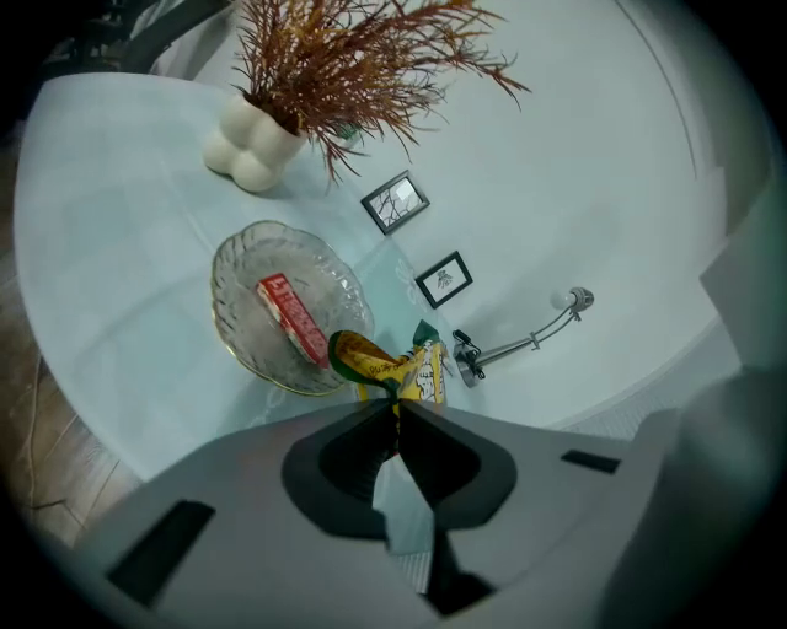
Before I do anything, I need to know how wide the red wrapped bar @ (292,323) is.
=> 1.0 in.
